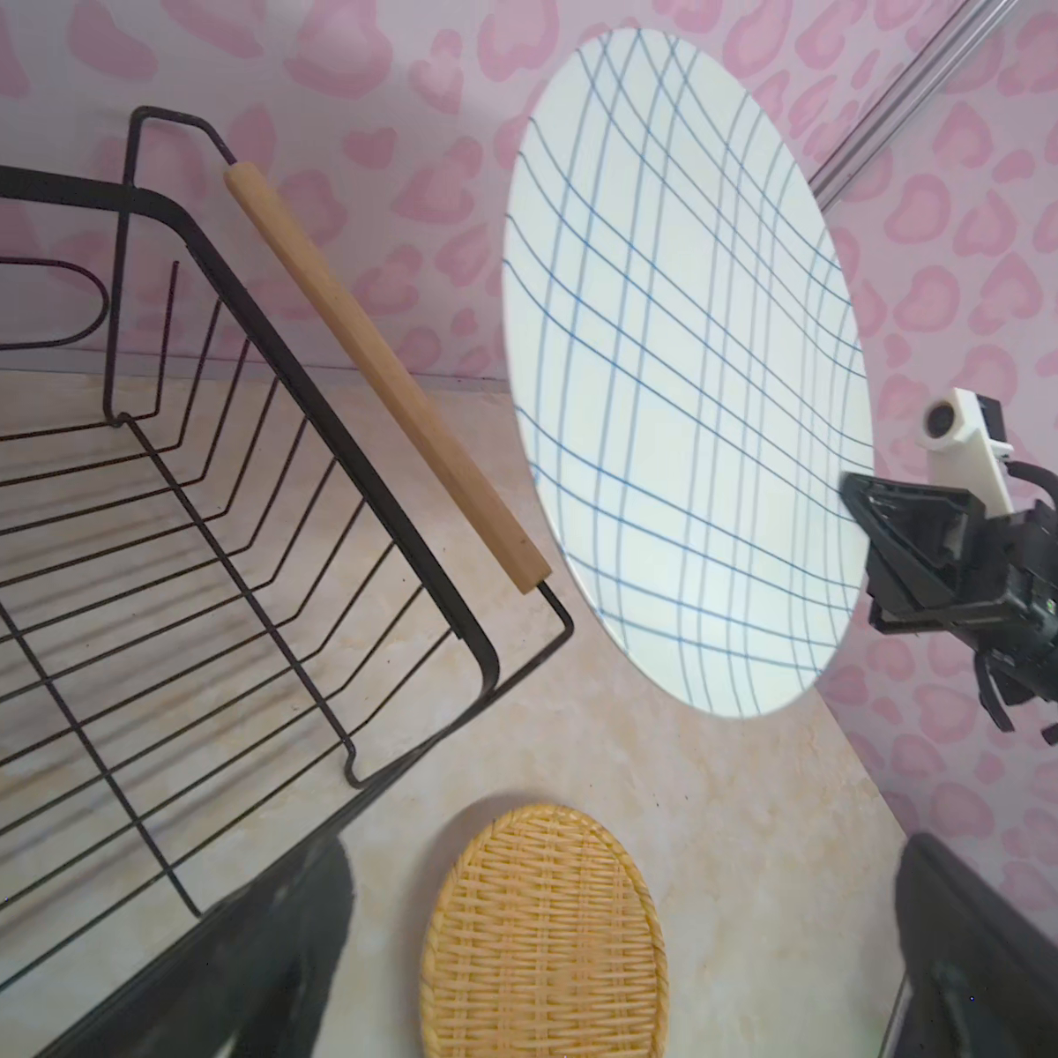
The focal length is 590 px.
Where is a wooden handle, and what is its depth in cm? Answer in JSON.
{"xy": [348, 321], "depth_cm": 28.7}
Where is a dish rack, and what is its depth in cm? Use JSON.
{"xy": [130, 611], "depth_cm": 33.9}
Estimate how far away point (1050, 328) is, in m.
0.641
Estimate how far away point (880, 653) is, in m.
0.784
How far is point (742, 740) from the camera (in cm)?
62.6
